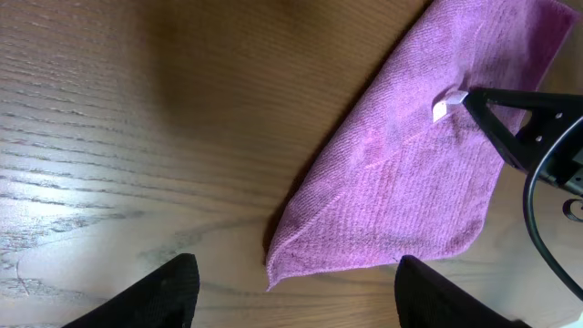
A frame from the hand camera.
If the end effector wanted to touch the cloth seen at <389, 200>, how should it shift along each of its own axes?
9.1 cm right; 8.3 cm down; 16.7 cm forward
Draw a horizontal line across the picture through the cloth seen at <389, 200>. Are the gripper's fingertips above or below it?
below
